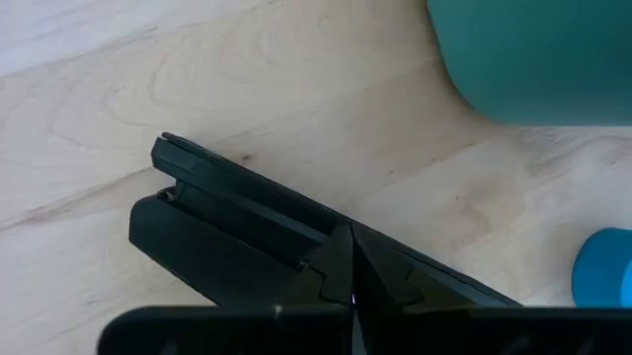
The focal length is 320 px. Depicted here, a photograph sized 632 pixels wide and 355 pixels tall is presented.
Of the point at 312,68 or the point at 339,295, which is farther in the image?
the point at 312,68

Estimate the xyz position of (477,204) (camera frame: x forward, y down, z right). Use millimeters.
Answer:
(140, 11, 70)

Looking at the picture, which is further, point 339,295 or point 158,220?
point 158,220

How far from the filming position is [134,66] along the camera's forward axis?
0.105 meters

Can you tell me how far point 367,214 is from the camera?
5.09 inches

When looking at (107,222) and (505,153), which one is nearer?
(107,222)

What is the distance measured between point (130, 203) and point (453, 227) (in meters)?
0.128

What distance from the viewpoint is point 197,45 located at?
108 millimetres

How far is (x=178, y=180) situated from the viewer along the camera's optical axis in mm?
107

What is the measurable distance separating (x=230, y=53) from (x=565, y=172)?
15.7 cm

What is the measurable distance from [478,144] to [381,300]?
0.317 ft

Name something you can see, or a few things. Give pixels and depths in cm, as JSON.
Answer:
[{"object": "black oblong stapler", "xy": [247, 232], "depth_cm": 10.7}]

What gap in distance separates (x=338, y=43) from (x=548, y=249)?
0.138m

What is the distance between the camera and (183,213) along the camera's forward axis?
0.346 feet

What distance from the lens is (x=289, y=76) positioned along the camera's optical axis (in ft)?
0.380

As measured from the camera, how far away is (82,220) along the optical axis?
0.107 metres

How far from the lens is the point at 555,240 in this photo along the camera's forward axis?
15.2cm

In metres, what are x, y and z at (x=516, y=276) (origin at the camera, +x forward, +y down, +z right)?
(0.150, 0.045, 0.094)
